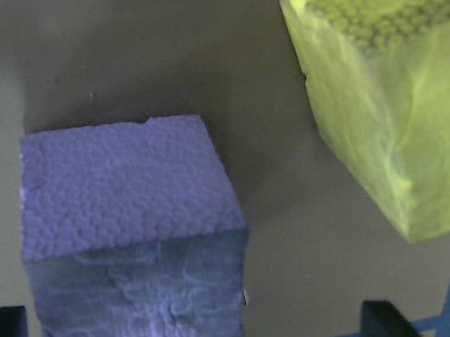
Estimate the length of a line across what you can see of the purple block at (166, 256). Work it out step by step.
True size ≈ 5.4 cm
Edge pixels: (27, 274), (245, 247)
Size in the image = √((245 − 27)² + (274 − 247)²) = 220 px
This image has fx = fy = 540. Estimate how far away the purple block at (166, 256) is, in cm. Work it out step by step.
Depth = focal length × true size / size in the image = 540 × 5.4 / 220 = 13.3 cm
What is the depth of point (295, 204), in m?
0.210
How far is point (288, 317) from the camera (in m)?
0.243
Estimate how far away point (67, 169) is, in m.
0.160
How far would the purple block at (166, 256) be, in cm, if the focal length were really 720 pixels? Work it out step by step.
Depth = focal length × true size / size in the image = 720 × 5.4 / 220 = 17.7 cm
